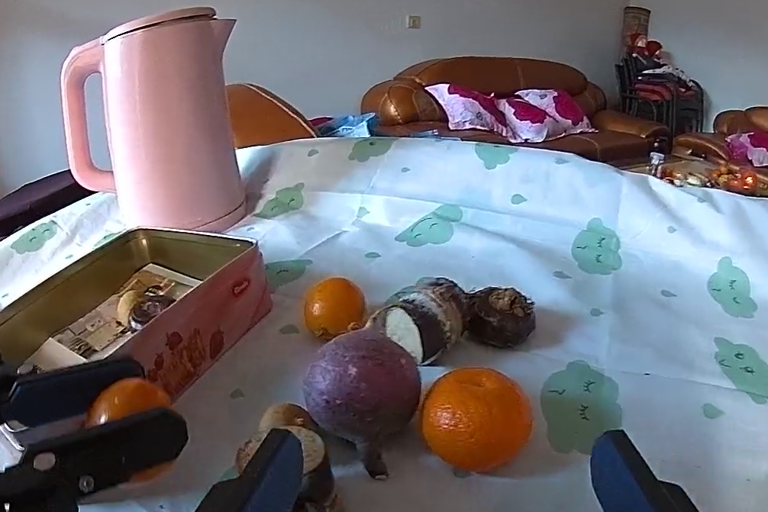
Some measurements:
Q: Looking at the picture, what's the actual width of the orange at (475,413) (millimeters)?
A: 45
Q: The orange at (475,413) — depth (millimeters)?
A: 183
